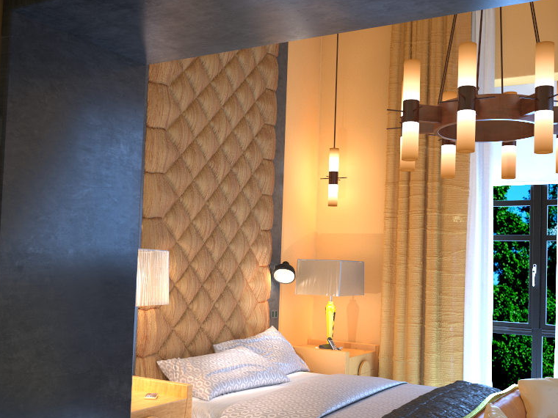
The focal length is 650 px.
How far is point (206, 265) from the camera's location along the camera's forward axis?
4646 mm

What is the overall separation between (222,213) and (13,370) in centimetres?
290

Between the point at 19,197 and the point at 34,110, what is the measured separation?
0.28 metres

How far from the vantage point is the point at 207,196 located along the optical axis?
4.70 m

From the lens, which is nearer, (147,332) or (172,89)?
(147,332)

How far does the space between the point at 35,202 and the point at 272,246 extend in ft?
11.5

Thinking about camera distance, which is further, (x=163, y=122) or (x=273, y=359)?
(x=273, y=359)

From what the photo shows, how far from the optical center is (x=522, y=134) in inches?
147

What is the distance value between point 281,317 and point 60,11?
159 inches

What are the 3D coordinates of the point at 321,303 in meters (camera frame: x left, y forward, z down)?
(-0.41, 6.13, 0.90)

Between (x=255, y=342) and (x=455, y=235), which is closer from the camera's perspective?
(x=255, y=342)

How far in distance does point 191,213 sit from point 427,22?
2.74 metres

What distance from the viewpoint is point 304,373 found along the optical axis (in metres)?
5.04

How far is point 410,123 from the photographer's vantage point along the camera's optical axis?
135 inches

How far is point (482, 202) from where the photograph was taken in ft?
17.5

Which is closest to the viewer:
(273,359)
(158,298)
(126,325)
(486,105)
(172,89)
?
(126,325)

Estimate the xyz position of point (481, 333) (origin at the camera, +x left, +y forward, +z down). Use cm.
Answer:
(-166, 525, 102)

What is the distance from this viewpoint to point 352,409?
3703 millimetres

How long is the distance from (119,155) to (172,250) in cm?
206

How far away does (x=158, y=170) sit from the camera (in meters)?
4.27

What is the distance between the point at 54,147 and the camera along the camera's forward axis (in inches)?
84.6

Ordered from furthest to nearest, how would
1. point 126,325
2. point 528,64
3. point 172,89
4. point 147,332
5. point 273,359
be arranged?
point 528,64
point 273,359
point 172,89
point 147,332
point 126,325

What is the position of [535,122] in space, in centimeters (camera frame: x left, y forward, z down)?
(-123, 310, -41)
